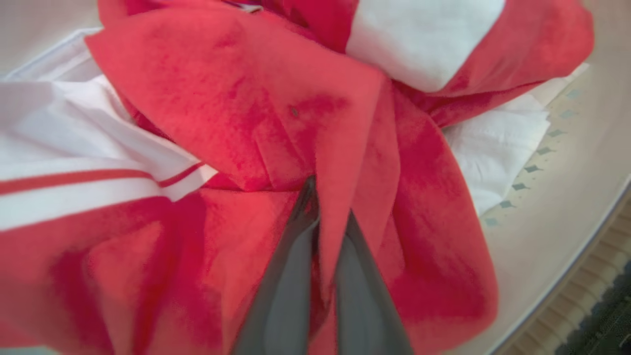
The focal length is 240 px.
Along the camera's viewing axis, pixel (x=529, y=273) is 10.2 centimetres out.
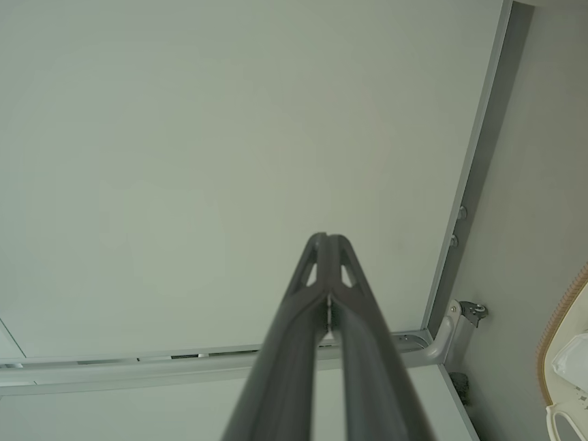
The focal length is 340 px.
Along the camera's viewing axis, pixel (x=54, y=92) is 62.5 centimetres out.
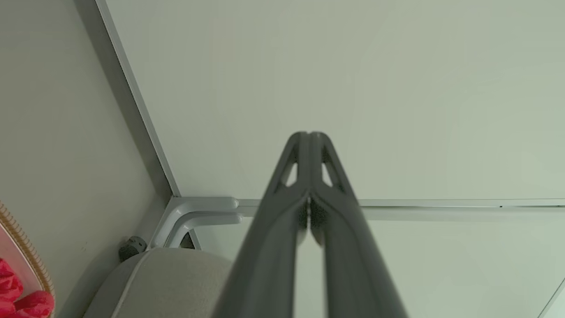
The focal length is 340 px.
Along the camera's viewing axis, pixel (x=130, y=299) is 66.9 centimetres out.
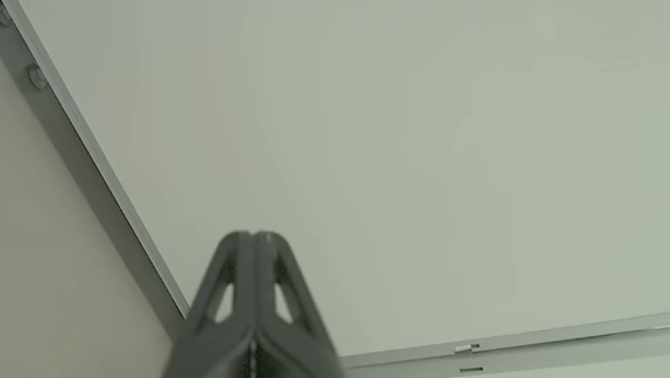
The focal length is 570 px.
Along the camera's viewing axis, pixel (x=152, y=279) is 93.9 centimetres out.
